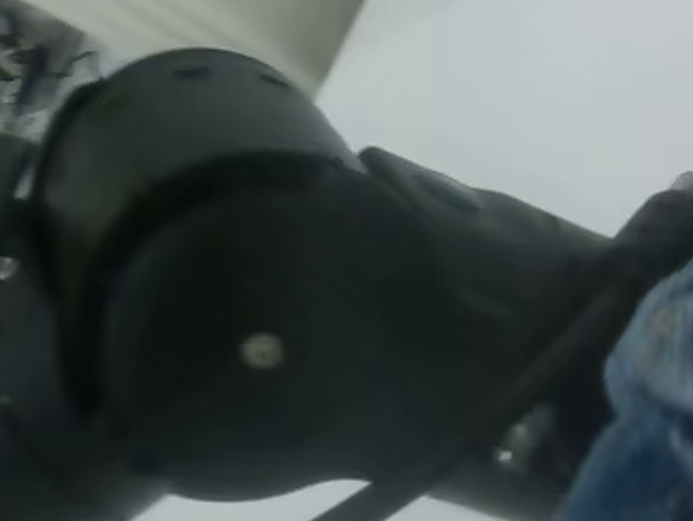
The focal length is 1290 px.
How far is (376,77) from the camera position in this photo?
777mm

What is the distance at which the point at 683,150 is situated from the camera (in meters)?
0.515

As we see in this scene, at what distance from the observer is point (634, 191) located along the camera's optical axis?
52.9 centimetres

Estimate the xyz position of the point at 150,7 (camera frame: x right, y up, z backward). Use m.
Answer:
(-0.133, 0.173, -0.880)

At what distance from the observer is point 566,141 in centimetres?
58.4

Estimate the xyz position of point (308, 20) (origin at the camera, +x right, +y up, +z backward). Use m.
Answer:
(-0.027, 0.171, -0.928)

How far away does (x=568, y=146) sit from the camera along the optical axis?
22.88 inches

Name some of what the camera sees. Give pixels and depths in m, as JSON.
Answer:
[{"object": "white table", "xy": [568, 1], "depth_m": 0.631}]

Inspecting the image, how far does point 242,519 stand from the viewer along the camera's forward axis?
690mm

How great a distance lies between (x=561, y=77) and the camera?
60.7 cm

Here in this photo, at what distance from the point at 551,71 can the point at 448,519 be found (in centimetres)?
21.6

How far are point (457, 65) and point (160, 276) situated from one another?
0.522 meters

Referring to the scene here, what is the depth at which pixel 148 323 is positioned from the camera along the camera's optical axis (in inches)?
7.72

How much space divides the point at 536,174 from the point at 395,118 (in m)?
0.158
